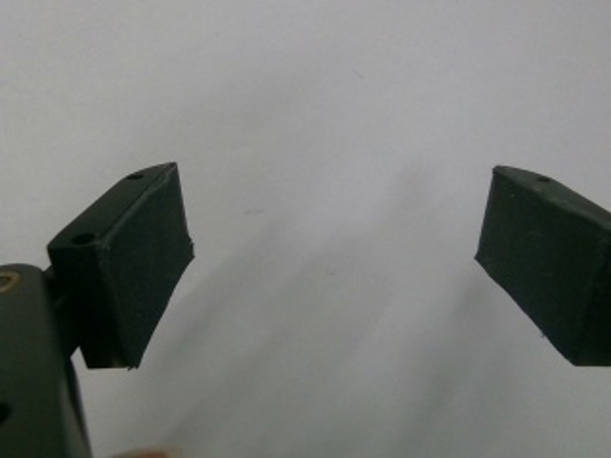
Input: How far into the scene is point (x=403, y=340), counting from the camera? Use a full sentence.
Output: Along the camera's viewing axis, point (x=403, y=340) is 0.120 meters out.
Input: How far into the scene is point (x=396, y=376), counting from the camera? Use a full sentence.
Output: Along the camera's viewing axis, point (x=396, y=376) is 0.116 meters out.
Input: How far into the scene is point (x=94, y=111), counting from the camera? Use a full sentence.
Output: Along the camera's viewing axis, point (x=94, y=111) is 0.145 meters out.
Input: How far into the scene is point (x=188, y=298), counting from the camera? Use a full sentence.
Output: Along the camera's viewing axis, point (x=188, y=298) is 0.122 meters out.
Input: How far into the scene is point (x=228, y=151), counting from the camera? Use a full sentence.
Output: Along the camera's viewing axis, point (x=228, y=151) is 0.141 meters out.
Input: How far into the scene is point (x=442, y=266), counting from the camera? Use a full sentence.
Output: Along the camera's viewing axis, point (x=442, y=266) is 0.129 meters out.
